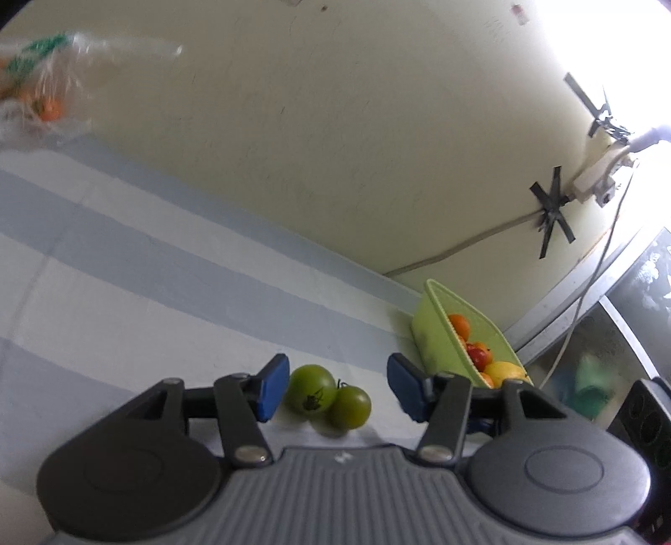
The point at <346, 417> — depth?
1) 3.9 cm 2) 10.4 cm 3) 16.9 cm 4) 6.4 cm
Answer: 3)
Does the point at <397, 45> appear deeper in the image than the point at <367, 187>?
1) Yes 2) No
Answer: 2)
Does the camera see the point at <160, 105> from a shorter distance than the point at <96, 375>?
1) Yes 2) No
Answer: 2)
Please determine whether the point at <576, 150> is closer to the camera than the point at <158, 268>.
1) No 2) Yes
Answer: 1)
